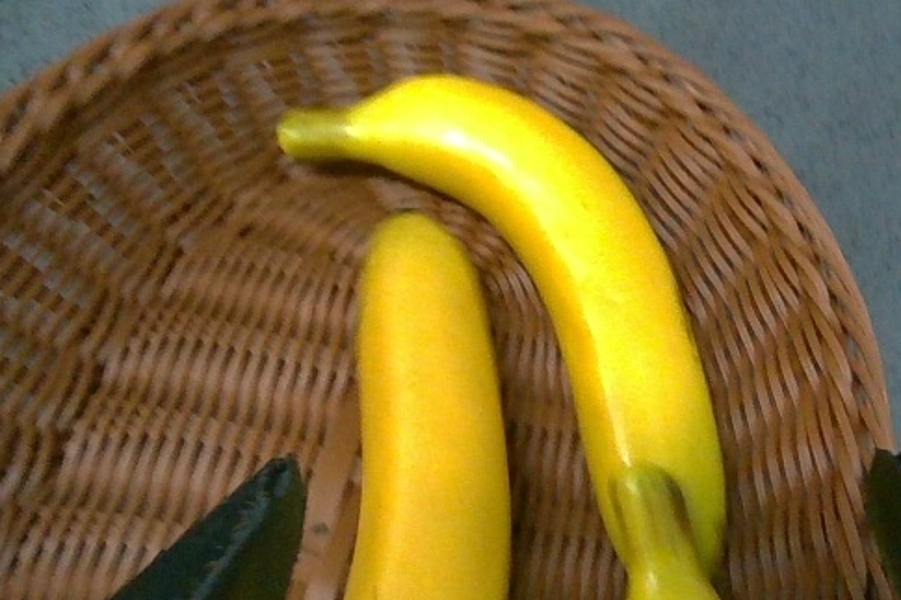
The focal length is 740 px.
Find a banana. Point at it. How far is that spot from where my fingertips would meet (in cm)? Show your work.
Where the fingertips would meet: at (560, 472), depth ≈ 10.0 cm
Banana: at (467, 138), depth ≈ 23.9 cm
Ahead = object depth - fingertip depth = 23.9 - 10.0 = 13.9 cm
Right of the fingertips ≈ -1.9 cm
Down from the fingertips ≈ -7.7 cm
Total distance = √(ahead² + right² + down²) = √(13.9² + (-1.9)² + (-7.7)²) = 16.0 cm
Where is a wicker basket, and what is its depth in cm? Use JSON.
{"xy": [132, 286], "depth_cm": 23.0}
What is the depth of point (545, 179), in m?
0.231
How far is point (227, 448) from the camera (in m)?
0.216
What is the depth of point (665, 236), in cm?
25.4
